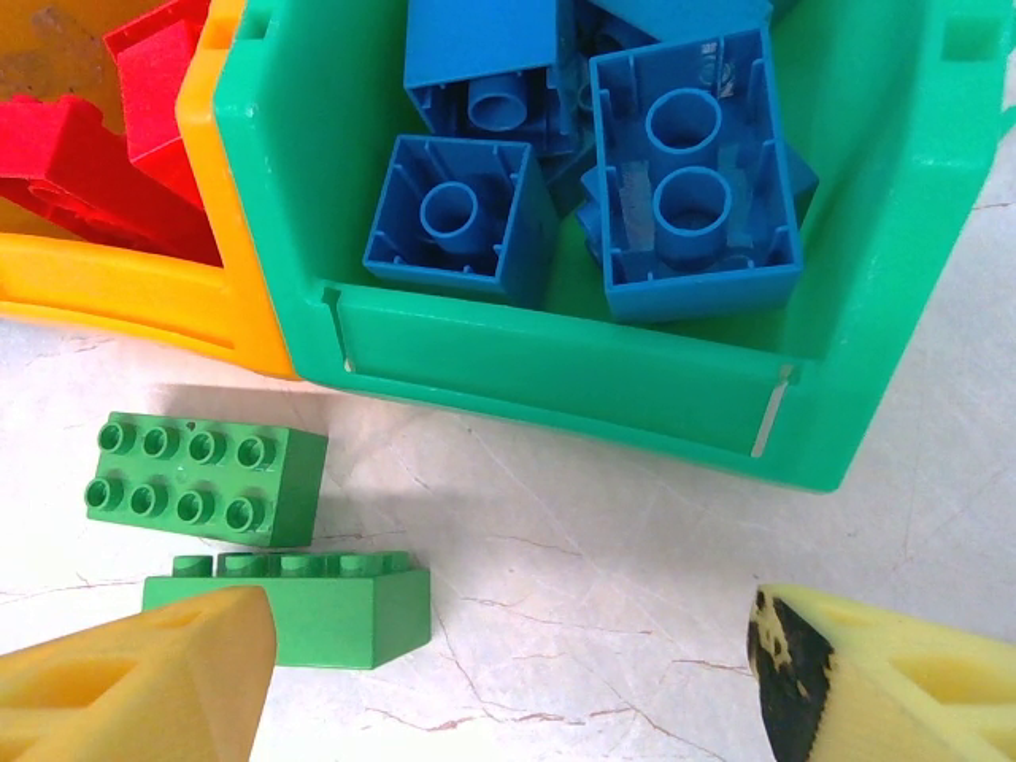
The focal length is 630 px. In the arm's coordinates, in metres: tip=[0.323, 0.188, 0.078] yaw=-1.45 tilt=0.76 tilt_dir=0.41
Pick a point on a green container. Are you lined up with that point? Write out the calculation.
Green container: at (891, 83)
Where the gripper would land if lowered straight down: (580, 591)
Gap right in the image ≈ 0.062 m
Gap up in the image ≈ 0.077 m
Image right, in the arm's axes = (cos(yaw), sin(yaw)) = (cos(-1.45), sin(-1.45)) = (0.121, -0.993)
Image up, in the arm's axes = (-sin(yaw), cos(yaw)) = (0.993, 0.121)
Move = gap right · image right + gap up · image up = 0.062 · (0.121, -0.993) + 0.077 · (0.993, 0.121) = (0.084, -0.052) m
Target = tip + move = (0.323, 0.188) + (0.084, -0.052) = (0.407, 0.136) m
Distance to move = √(0.084² + (-0.052)²) = 0.099 m
Lined up (within 0.02 m)? 0.099 ≥ 0.02, so no
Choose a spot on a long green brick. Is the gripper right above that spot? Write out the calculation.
Long green brick: at (234, 483)
Where the gripper would land if lowered straight down: (580, 591)
Gap right in the image ≈ -0.088 m
Gap up in the image ≈ 0.028 m
Image right, in the arm's axes = (cos(yaw), sin(yaw)) = (cos(-1.45), sin(-1.45)) = (0.121, -0.993)
Image up, in the arm's axes = (-sin(yaw), cos(yaw)) = (0.993, 0.121)
Move = gap right · image right + gap up · image up = -0.088 · (0.121, -0.993) + 0.028 · (0.993, 0.121) = (0.017, 0.091) m
Target = tip + move = (0.323, 0.188) + (0.017, 0.091) = (0.340, 0.279) m
Distance to move = √(0.017² + 0.091²) = 0.093 m
Lined up (within 0.02 m)? 0.093 ≥ 0.02, so no
